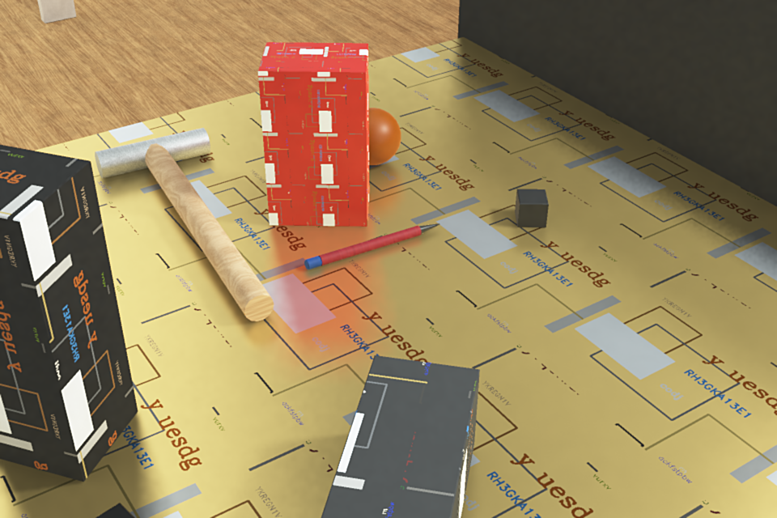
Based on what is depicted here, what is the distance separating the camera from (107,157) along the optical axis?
0.97 meters

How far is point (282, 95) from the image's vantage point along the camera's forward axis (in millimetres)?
840

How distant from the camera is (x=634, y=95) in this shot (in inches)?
41.61

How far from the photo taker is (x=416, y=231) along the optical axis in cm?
89.5

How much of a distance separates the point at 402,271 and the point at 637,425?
247mm

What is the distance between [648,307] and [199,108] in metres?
0.56

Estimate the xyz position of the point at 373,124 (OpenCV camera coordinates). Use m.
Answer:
(-0.015, -0.131, 0.970)

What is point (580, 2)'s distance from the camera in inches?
42.56

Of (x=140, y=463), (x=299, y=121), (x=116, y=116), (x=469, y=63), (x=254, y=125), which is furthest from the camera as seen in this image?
(x=116, y=116)

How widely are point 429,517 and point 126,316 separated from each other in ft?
1.18

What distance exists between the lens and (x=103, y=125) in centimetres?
296.3

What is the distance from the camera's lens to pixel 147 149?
98.4 cm

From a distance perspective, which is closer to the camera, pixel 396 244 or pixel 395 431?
pixel 395 431

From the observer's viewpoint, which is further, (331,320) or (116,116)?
(116,116)

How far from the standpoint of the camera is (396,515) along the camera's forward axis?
549mm

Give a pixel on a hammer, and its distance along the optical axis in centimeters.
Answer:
(192, 210), 89.0 centimeters

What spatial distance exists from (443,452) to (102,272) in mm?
242

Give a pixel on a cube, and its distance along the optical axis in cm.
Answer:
(531, 208), 90.1 cm

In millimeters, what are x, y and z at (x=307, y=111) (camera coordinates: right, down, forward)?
(-68, -125, 848)
